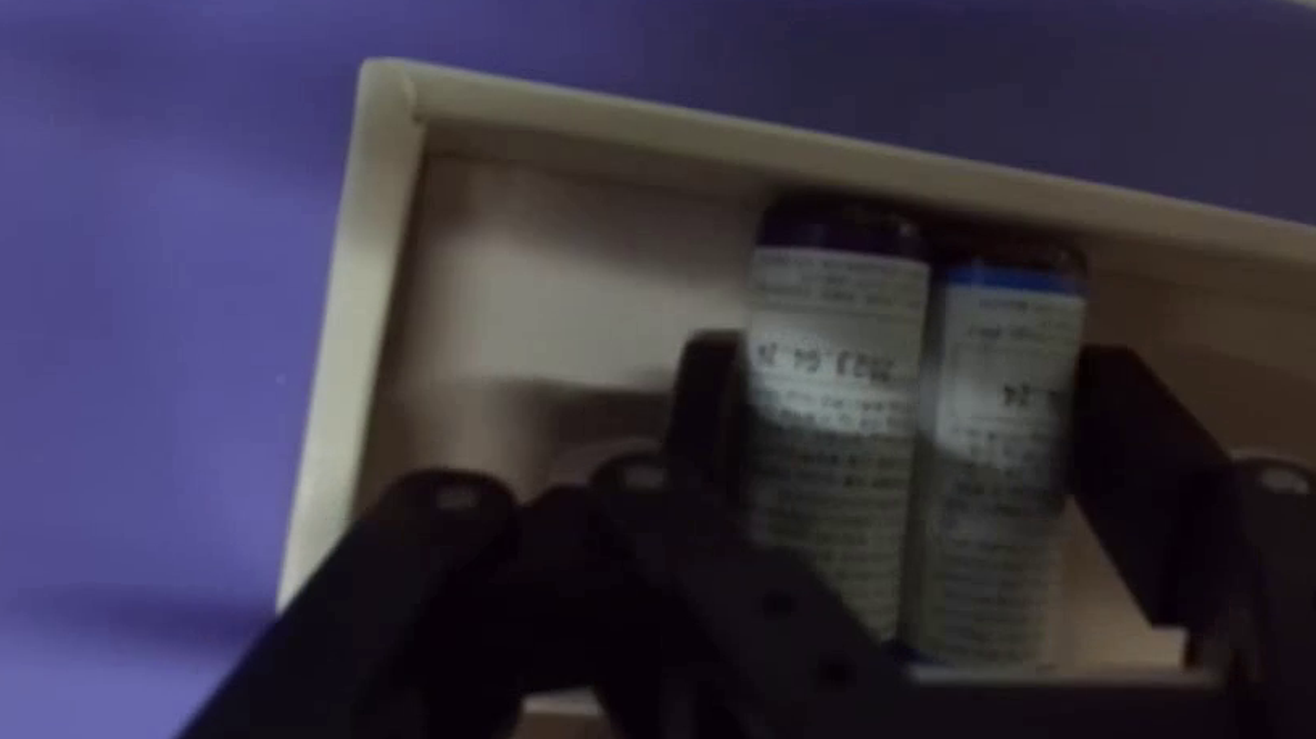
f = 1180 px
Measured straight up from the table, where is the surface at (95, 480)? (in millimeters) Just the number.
0
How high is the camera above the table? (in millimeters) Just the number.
168
